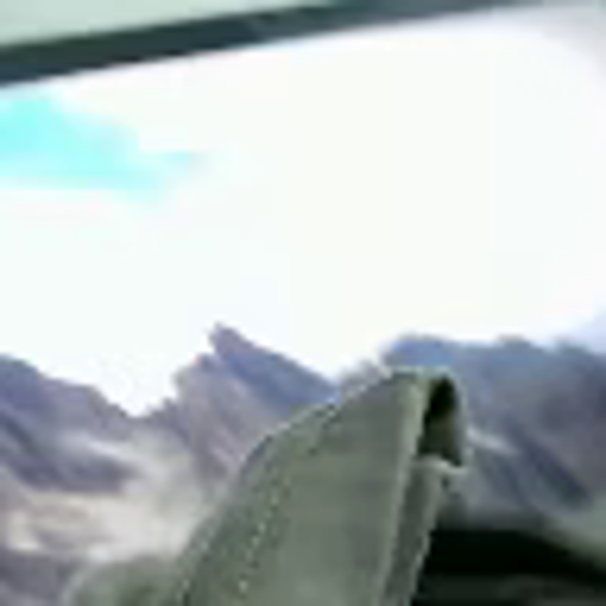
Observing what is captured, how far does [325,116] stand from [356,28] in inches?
5.21

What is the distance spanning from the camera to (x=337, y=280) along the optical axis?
3.485ft

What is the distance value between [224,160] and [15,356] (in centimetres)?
26.2

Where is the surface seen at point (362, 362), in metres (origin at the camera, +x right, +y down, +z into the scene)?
(0.040, 0.040, 1.013)

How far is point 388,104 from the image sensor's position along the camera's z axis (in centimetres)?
122.6

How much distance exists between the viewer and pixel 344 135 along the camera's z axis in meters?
1.182

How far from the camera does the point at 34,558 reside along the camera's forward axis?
2.706 ft

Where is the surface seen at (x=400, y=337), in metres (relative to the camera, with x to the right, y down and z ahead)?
(0.067, 0.024, 1.041)

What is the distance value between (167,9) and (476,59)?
26.6 cm

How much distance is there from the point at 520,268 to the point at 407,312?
11.6 cm

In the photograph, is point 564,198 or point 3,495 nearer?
point 3,495

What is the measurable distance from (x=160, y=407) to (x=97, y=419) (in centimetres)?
4.2

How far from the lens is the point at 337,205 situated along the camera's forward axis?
3.678 ft

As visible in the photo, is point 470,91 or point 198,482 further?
point 470,91

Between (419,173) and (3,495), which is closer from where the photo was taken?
(3,495)

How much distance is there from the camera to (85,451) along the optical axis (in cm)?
89.1

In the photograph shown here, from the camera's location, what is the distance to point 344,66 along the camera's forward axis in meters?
1.245

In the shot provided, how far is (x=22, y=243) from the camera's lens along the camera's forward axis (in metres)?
0.999

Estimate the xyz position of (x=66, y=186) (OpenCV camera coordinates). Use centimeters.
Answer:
(-16.2, -8.0, 105.0)

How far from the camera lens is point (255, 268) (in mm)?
1047

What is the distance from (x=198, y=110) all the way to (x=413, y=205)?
0.174 m
